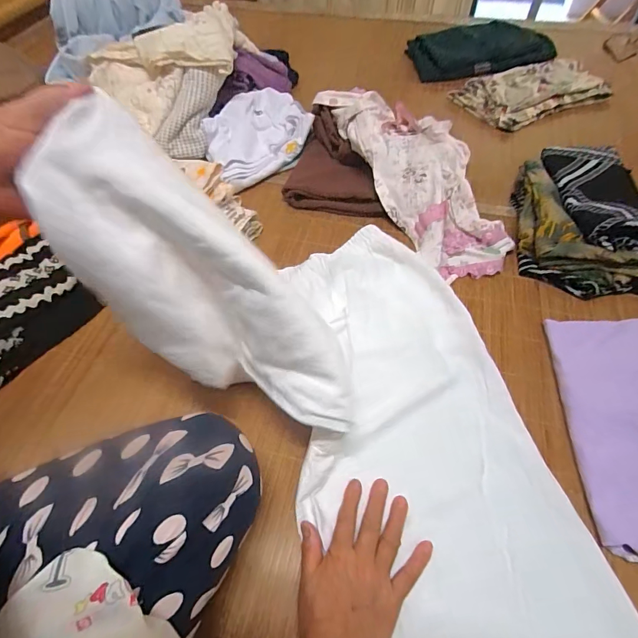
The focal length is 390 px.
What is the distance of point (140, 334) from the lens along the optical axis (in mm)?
363

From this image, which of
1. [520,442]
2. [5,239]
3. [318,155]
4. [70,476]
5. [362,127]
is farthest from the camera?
[318,155]

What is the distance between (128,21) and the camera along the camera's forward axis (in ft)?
3.643

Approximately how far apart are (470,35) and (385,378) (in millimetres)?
1097

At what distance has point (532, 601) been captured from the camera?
1.245 feet

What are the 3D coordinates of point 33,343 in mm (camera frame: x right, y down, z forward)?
(-410, 35, 557)

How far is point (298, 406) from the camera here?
15.46 inches

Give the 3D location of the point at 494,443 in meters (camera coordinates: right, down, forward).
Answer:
(0.208, 0.147, 0.459)

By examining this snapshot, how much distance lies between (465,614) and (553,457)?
200 mm

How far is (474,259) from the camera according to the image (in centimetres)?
63.5

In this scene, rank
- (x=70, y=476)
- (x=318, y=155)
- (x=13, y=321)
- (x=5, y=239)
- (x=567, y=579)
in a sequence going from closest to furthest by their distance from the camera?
(x=70, y=476) → (x=567, y=579) → (x=13, y=321) → (x=5, y=239) → (x=318, y=155)

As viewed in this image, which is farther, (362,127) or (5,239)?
(362,127)

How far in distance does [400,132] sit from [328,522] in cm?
65.0

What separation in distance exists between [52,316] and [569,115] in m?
1.147

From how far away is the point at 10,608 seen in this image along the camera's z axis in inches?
10.21

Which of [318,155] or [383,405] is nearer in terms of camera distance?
[383,405]

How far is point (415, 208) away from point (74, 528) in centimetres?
61.0

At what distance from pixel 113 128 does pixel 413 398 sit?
425 millimetres

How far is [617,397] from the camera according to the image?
47.2cm

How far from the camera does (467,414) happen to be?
1.570 ft

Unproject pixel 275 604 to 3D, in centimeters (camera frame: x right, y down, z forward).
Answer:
(-4.3, 28.5, 38.6)

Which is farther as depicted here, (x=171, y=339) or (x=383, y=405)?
(x=383, y=405)

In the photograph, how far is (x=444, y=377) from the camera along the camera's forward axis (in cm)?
51.2
